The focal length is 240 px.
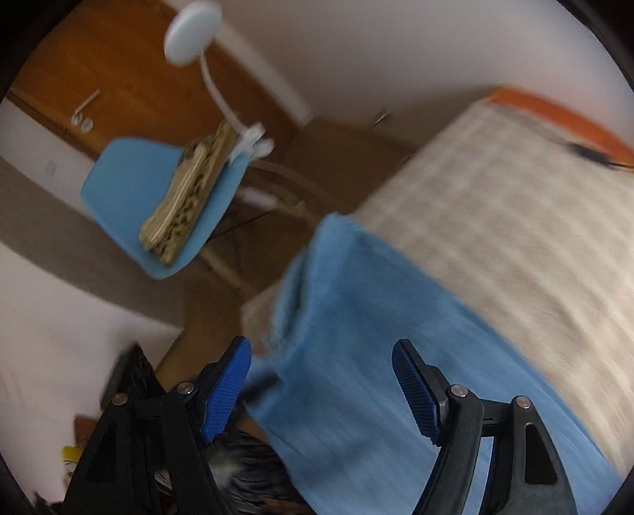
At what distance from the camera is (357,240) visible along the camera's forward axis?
241 mm

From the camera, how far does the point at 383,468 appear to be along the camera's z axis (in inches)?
4.99

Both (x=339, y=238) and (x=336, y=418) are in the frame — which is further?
(x=339, y=238)

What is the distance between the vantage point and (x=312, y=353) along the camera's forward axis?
0.21 m

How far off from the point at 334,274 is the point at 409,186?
0.14 metres

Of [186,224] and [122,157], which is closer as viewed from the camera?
[186,224]

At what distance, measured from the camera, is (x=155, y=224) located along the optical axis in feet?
1.55

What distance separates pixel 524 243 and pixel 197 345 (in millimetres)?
1221

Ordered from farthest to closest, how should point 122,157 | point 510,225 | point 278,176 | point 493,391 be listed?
point 278,176 > point 122,157 > point 510,225 > point 493,391

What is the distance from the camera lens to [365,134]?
2.717 ft

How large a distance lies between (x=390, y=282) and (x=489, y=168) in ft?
0.60

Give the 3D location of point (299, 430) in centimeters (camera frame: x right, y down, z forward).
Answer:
(-1.5, 13.3, 17.6)

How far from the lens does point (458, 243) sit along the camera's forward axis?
0.21m

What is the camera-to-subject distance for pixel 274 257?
0.85 m

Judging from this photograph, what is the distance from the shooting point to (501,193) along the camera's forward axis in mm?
194

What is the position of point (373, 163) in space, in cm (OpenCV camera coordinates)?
(18.5, -35.8, 74.5)

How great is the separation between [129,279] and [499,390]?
4.565 ft

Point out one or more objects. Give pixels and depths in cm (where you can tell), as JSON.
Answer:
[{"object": "white clip lamp", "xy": [194, 28]}, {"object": "folded leopard-print cloth", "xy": [186, 190], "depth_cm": 47.0}, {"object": "blue chair", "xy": [131, 182], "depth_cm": 57.1}]
